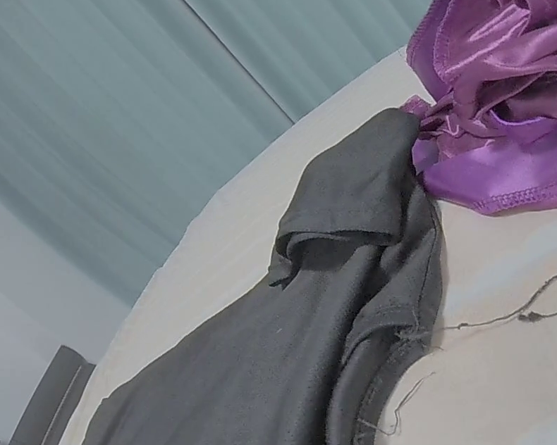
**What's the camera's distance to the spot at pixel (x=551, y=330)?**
8.7 centimetres.

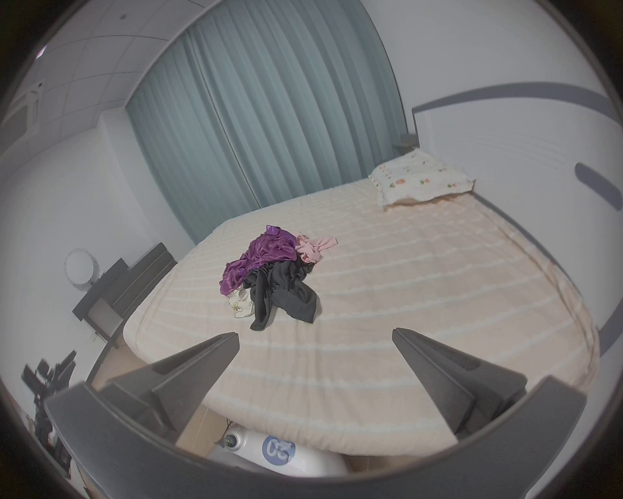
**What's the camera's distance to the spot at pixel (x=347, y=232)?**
68.1 centimetres.

